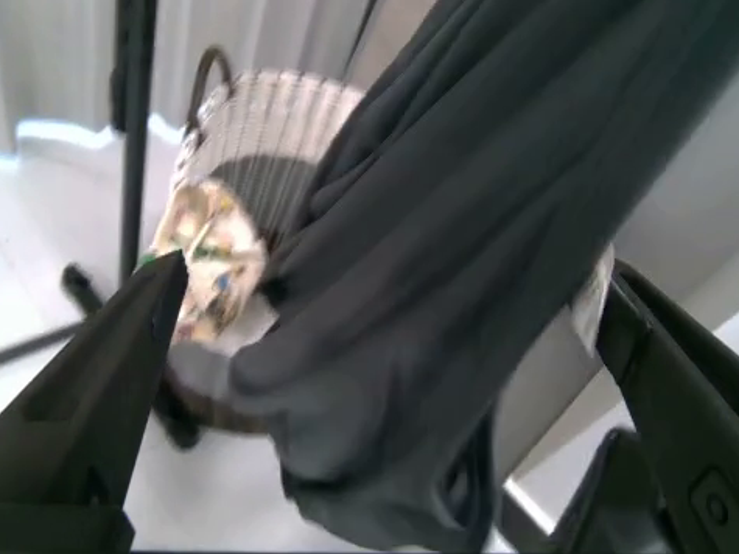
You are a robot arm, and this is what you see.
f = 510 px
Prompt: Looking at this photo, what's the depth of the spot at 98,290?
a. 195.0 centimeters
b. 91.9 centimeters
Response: b

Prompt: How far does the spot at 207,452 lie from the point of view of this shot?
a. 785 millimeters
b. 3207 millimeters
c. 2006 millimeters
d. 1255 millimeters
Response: a

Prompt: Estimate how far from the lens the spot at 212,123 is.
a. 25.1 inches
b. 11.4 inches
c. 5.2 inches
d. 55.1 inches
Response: a

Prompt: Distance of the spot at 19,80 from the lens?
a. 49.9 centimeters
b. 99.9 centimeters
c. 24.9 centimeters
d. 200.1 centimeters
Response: b

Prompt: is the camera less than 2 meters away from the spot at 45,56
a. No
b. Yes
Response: b

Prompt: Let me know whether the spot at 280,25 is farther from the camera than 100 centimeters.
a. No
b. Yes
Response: b

